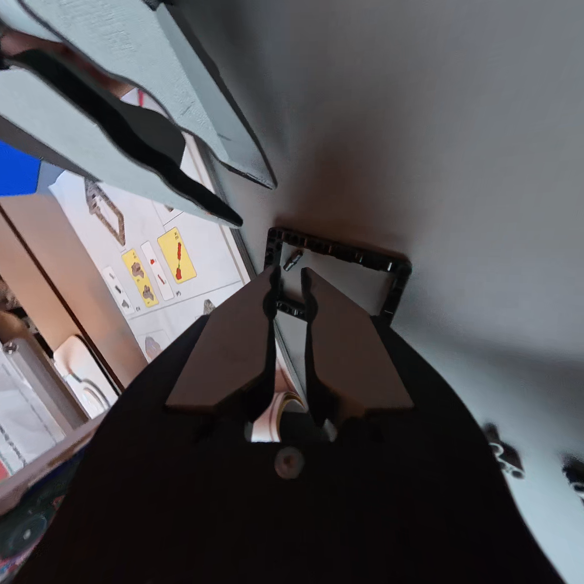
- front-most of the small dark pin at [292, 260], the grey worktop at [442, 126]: The grey worktop.
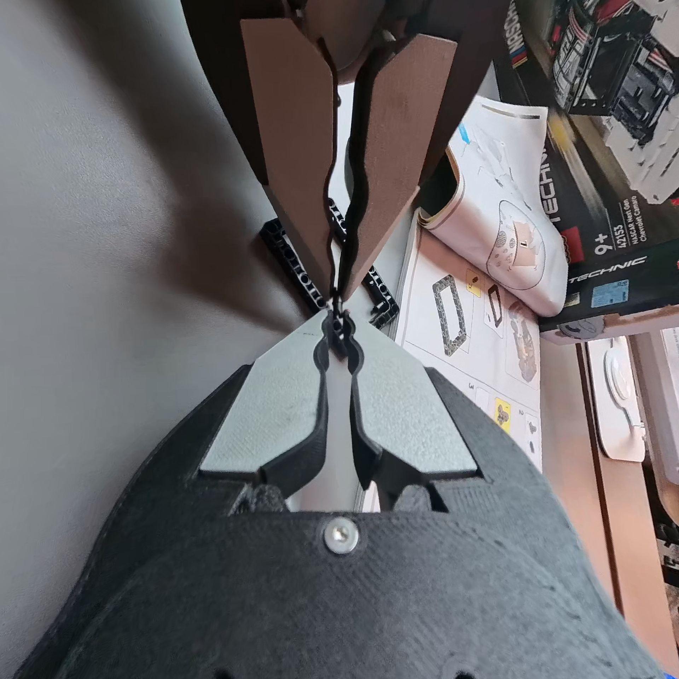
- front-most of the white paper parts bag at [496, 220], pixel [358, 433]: Pixel [358, 433].
